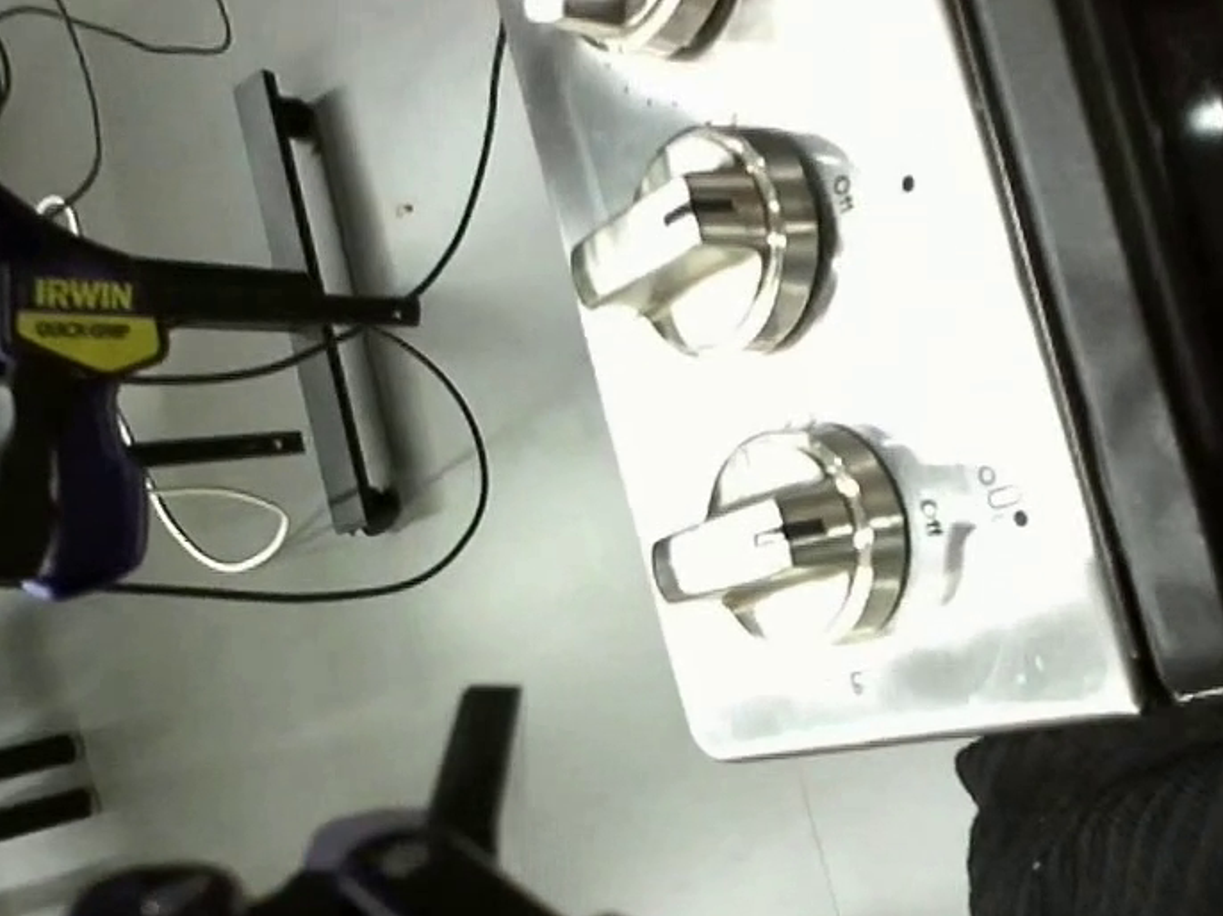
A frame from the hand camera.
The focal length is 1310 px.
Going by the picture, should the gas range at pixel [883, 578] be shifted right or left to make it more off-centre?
Right
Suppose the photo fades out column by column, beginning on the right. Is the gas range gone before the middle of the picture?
Yes
